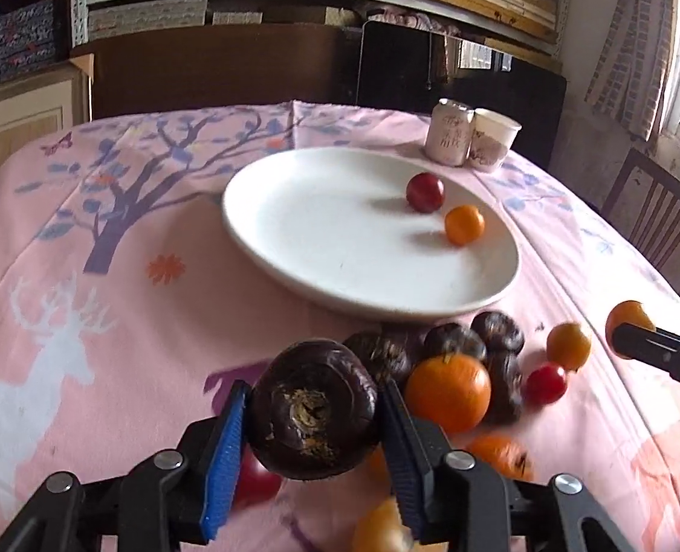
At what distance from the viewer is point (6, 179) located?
0.339 meters

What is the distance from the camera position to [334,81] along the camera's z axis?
114.9cm

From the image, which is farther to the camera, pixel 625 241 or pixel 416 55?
pixel 416 55

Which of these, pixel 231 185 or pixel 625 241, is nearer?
pixel 231 185

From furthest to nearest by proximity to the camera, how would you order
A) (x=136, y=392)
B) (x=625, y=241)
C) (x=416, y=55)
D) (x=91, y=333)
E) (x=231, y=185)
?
1. (x=416, y=55)
2. (x=625, y=241)
3. (x=231, y=185)
4. (x=91, y=333)
5. (x=136, y=392)

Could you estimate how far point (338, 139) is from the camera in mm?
523

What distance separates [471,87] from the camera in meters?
1.200

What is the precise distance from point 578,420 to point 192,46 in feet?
4.149

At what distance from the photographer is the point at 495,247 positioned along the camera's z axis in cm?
31.9

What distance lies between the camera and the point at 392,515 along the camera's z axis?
128mm

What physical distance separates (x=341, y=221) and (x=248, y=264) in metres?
0.100

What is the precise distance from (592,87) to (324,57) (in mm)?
1148

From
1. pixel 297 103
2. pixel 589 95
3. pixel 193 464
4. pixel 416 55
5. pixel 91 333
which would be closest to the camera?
pixel 193 464

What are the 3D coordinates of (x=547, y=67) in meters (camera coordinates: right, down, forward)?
(0.945, -0.944, 1.286)

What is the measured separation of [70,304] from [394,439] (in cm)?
24.6

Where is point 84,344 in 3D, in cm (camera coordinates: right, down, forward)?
(-16.4, 4.2, 19.7)

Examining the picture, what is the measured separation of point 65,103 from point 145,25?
0.354 m

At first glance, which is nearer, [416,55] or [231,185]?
[231,185]

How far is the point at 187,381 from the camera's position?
19.5cm

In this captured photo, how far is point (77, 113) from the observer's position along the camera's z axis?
2.792ft

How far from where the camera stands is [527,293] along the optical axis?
0.310 meters

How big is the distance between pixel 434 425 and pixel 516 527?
0.037m

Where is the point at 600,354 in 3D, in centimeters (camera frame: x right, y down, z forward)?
(22.6, 6.2, 25.8)
